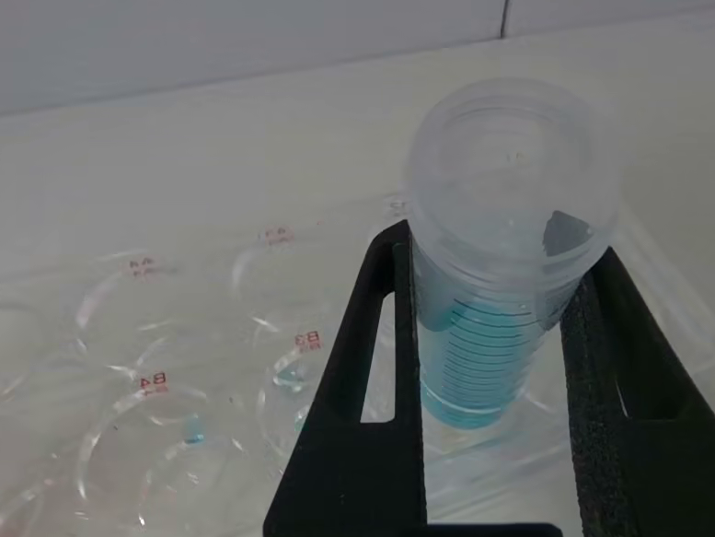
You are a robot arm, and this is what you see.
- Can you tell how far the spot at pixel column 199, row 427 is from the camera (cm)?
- 20.7 centimetres
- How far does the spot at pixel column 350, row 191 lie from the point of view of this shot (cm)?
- 28.2 centimetres
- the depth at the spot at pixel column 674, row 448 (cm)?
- 6.9 centimetres
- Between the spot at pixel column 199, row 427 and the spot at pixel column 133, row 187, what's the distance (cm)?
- 13.1 centimetres
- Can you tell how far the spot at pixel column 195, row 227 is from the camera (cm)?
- 27.2 centimetres
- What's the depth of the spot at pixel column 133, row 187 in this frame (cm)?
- 28.8 centimetres
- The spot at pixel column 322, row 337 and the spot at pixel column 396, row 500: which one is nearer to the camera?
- The spot at pixel column 396, row 500
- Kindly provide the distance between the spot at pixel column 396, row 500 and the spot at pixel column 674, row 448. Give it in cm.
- 3.5 centimetres
